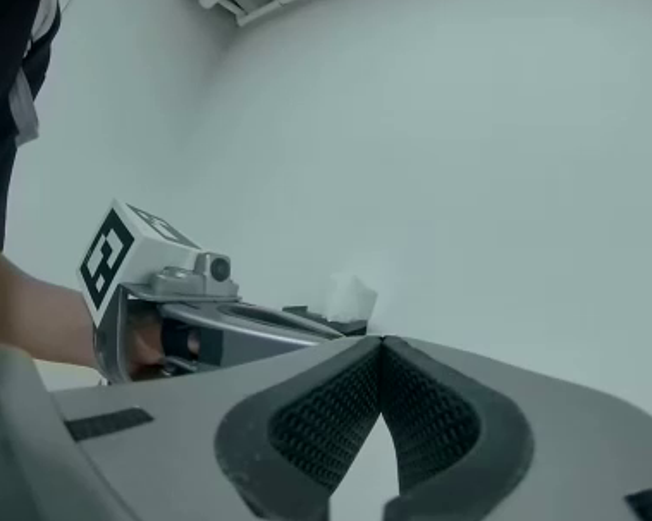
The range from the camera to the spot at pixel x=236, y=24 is 1377 mm.
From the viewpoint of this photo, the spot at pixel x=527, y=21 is 435 mm away.
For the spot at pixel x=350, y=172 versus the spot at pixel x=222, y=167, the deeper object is the spot at pixel x=222, y=167.
